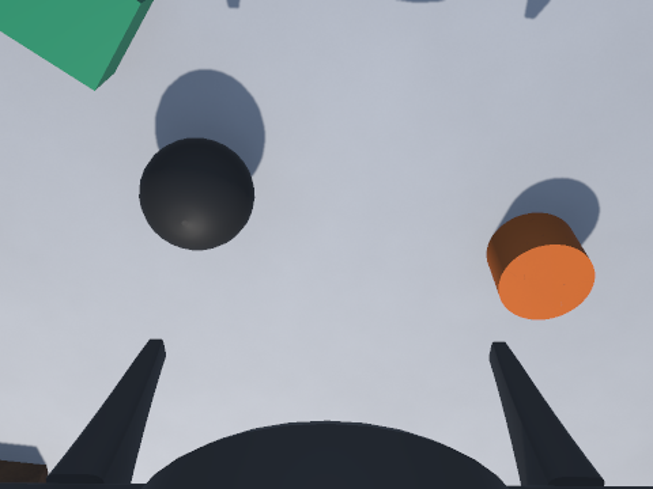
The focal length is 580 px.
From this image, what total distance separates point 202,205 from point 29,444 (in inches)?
8.52

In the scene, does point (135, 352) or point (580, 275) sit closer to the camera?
point (580, 275)

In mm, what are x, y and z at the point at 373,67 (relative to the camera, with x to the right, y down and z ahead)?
(16, -62, 203)

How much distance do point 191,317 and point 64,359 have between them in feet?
0.23

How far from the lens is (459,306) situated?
0.26 meters

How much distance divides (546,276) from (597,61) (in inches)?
3.10

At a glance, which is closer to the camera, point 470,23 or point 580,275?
point 470,23

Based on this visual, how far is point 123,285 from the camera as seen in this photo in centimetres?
26.0

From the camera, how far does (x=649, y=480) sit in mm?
324

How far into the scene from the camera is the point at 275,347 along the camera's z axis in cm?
27.7

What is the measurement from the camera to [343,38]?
0.651ft

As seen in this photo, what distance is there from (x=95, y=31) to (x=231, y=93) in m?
0.05

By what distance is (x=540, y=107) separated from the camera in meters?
0.21

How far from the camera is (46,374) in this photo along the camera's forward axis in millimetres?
291

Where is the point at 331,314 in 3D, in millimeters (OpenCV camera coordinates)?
(2, 32, 265)

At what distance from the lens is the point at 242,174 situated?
0.20m

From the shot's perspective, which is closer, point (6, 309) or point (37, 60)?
point (37, 60)
